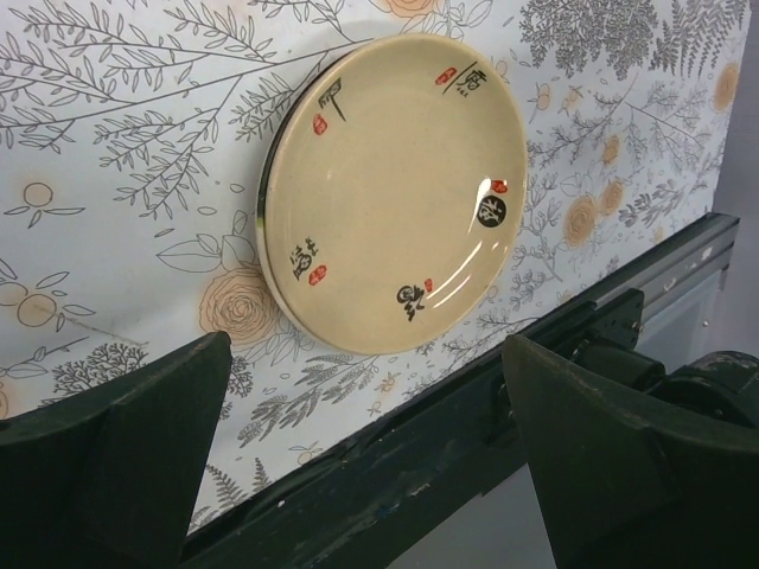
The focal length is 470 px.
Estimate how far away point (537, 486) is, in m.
0.12
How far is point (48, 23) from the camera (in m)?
0.14
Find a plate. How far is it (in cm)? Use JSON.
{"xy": [394, 189], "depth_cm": 23.4}
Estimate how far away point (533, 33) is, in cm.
26.1
